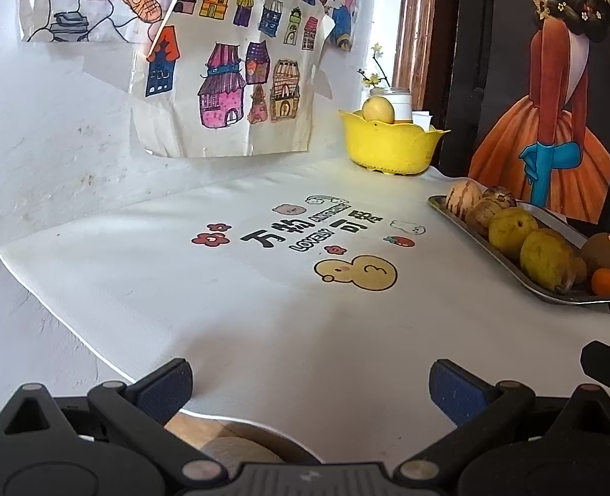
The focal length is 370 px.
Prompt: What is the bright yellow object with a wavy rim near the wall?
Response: A bowl or basket

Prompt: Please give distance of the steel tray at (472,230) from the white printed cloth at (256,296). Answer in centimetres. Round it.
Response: 26 cm

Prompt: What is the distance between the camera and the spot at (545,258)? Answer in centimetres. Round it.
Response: 26 cm

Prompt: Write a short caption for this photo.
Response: A gripper reaches over a white printed table cover with fruit and colorful drawings of houses nearby.

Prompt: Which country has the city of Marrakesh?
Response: Morocco

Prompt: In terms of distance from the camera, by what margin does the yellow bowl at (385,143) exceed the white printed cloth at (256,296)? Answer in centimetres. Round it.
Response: 39 cm

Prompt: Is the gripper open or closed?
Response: Open

